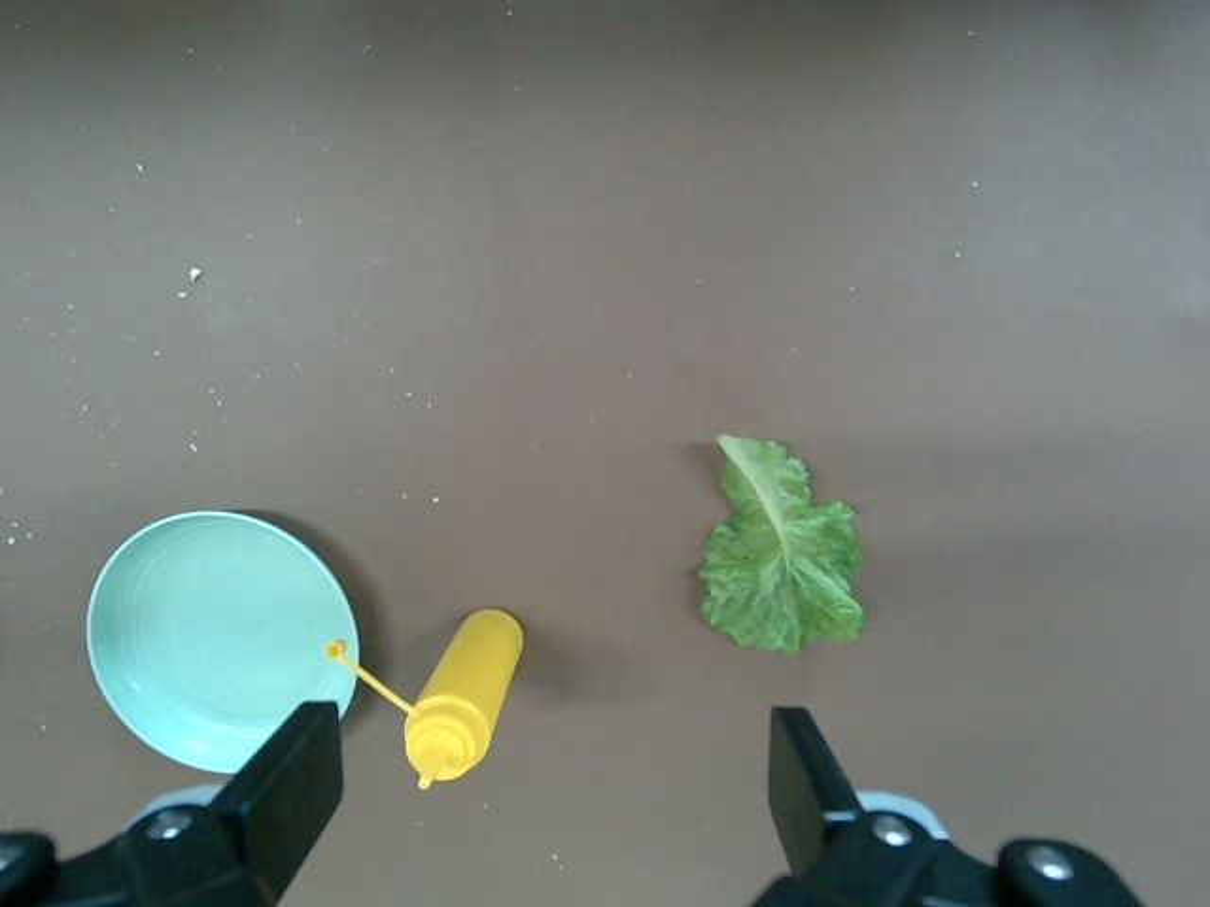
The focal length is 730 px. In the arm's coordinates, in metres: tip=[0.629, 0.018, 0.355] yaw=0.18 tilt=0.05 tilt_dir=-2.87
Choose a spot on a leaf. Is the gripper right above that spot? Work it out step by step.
Leaf: pixel (779, 565)
Where the gripper would land: (613, 480)
Offset right in the picture ≈ 0.113 m
Offset up in the picture ≈ -0.058 m
Picture right, in the arm's axes = (cos(yaw), sin(yaw)) = (cos(0.18), sin(0.18)) = (0.984, 0.179)
Picture up, in the arm's axes = (-sin(yaw), cos(yaw)) = (-0.179, 0.984)
Move = offset right × picture right + offset up × picture up = 0.113 × (0.984, 0.179) + (-0.058) × (-0.179, 0.984) = (0.122, -0.037) m
Goal = tip + move = (0.629, 0.018) + (0.122, -0.037) = (0.751, -0.019) m
Length of the move = √(0.122² + (-0.037)²) = 0.127 m
Lined up (within 0.02 m)? 0.127 ≥ 0.02, so no
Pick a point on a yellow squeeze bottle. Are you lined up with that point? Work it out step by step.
Yellow squeeze bottle: pixel (450, 718)
Where the gripper would land: (613, 480)
Offset right in the picture ≈ -0.084 m
Offset up in the picture ≈ -0.107 m
Picture right, in the arm's axes = (cos(yaw), sin(yaw)) = (cos(0.18), sin(0.18)) = (0.984, 0.179)
Picture up, in the arm's axes = (-sin(yaw), cos(yaw)) = (-0.179, 0.984)
Move = offset right × picture right + offset up × picture up = -0.084 × (0.984, 0.179) + (-0.107) × (-0.179, 0.984) = (-0.064, -0.120) m
Goal = tip + move = (0.629, 0.018) + (-0.064, -0.120) = (0.565, -0.102) m
Length of the move = √((-0.064)² + (-0.120)²) = 0.136 m
Lined up (within 0.02 m)? 0.136 ≥ 0.02, so no
